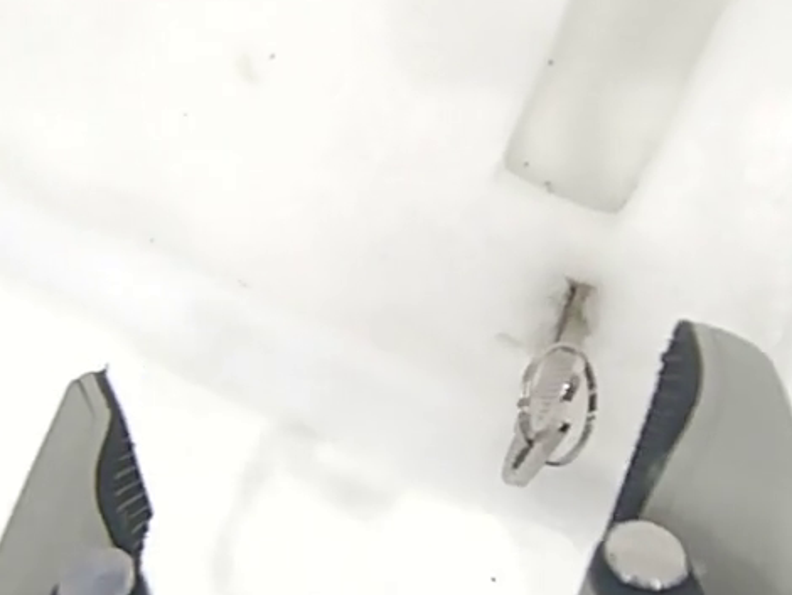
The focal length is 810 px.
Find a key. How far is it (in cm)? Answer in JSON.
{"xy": [548, 402], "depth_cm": 14.6}
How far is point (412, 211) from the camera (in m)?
0.147
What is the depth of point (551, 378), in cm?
14.6
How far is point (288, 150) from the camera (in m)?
0.150
